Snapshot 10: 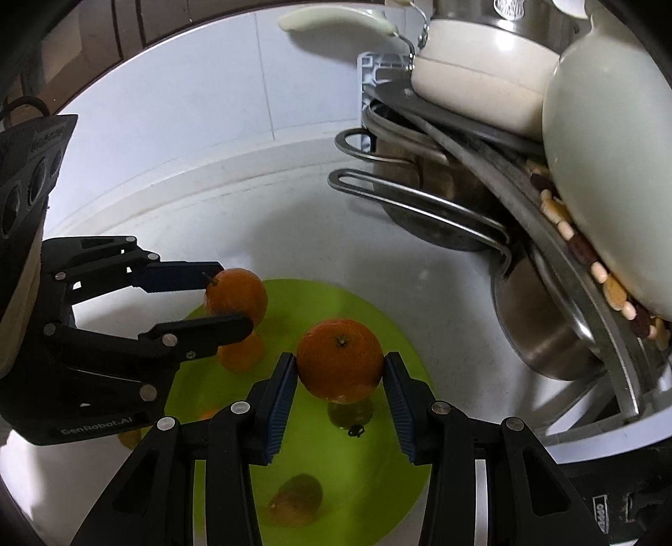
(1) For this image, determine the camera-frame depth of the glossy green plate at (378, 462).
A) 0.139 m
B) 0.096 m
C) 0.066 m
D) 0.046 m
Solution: A) 0.139 m
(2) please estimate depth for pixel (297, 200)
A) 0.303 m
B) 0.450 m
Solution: A) 0.303 m
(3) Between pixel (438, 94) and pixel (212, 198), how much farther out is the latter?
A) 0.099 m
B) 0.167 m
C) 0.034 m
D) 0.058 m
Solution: B) 0.167 m
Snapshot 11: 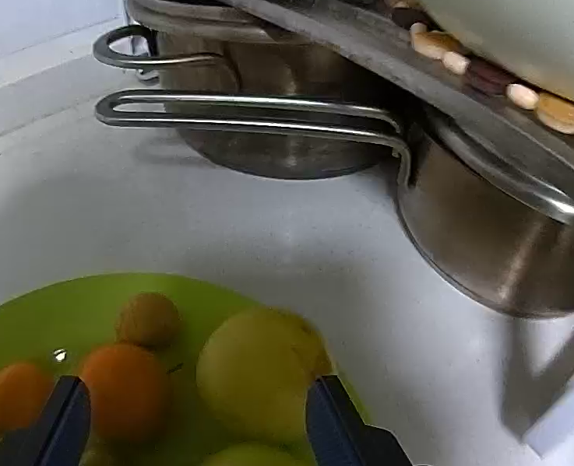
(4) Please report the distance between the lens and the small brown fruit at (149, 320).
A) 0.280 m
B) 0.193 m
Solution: B) 0.193 m
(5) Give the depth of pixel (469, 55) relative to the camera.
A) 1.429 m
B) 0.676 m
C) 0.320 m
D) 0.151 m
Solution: D) 0.151 m
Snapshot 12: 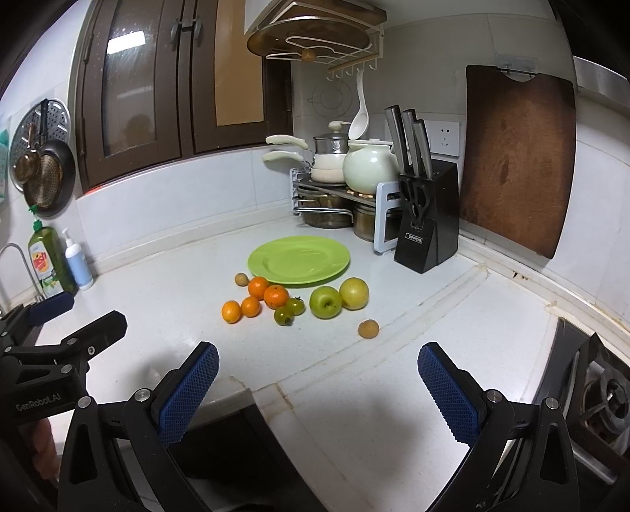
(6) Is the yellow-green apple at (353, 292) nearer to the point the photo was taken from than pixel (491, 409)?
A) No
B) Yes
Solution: A) No
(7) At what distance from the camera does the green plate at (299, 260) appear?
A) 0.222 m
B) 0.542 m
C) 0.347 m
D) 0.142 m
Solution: B) 0.542 m
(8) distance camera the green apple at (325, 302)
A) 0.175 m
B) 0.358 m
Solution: B) 0.358 m
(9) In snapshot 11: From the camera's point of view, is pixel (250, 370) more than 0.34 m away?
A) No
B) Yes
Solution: A) No
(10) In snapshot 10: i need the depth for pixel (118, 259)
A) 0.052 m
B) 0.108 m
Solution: B) 0.108 m
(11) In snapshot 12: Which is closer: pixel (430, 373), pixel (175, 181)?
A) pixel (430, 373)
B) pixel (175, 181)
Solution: A) pixel (430, 373)
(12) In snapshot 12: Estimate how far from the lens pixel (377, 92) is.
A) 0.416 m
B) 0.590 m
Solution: B) 0.590 m
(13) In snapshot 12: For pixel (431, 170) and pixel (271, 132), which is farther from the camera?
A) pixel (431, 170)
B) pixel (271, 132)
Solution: B) pixel (271, 132)
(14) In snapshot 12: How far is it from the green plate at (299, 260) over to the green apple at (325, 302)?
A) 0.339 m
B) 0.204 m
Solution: B) 0.204 m
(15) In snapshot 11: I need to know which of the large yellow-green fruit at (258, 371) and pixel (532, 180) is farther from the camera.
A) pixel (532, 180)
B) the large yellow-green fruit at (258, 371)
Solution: A) pixel (532, 180)
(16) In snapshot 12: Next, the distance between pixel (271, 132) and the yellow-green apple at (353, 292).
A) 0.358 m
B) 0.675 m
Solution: B) 0.675 m
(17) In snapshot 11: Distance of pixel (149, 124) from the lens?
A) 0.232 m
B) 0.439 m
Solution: A) 0.232 m
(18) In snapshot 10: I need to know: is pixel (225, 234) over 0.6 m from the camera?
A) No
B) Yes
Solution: A) No
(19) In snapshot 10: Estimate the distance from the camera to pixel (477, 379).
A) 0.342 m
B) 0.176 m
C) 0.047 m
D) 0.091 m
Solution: B) 0.176 m
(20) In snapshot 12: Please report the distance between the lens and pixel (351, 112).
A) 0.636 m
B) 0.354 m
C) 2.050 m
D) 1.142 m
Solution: A) 0.636 m
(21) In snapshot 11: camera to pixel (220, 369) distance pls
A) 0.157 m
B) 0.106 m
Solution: A) 0.157 m
